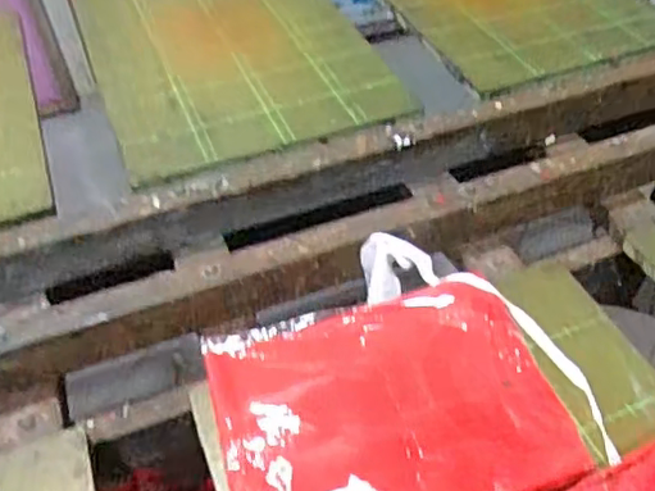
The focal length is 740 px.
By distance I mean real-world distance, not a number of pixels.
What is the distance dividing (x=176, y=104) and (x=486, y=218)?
19.10 inches

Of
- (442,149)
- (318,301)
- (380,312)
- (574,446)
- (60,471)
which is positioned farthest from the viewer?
(442,149)

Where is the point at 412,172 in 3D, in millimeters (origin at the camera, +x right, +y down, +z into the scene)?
(106, -89, 910)

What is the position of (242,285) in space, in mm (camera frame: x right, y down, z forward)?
(-81, 40, 756)

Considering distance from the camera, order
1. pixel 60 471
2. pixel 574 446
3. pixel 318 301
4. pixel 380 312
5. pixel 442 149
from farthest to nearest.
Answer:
pixel 442 149 > pixel 318 301 > pixel 380 312 > pixel 60 471 > pixel 574 446

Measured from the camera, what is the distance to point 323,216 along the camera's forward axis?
0.903m

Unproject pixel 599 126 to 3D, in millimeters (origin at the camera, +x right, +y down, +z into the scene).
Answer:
(375, -165, 990)

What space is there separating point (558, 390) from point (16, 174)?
70.6 cm

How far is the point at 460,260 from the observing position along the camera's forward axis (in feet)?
2.687

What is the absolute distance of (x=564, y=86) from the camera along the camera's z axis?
951 millimetres

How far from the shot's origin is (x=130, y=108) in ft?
3.486

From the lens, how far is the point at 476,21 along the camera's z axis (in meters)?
1.172

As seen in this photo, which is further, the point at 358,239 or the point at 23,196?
the point at 23,196

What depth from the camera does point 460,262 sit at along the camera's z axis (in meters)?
0.819

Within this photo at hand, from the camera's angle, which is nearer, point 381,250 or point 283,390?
point 283,390

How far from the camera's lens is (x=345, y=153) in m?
0.881

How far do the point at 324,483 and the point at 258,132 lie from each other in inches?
21.60

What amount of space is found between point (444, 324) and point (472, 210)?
16.9cm

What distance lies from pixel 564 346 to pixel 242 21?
831 millimetres

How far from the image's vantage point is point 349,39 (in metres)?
1.195

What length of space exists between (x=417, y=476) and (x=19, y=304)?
0.480m

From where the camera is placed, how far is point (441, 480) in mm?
588

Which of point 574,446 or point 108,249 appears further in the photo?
point 108,249
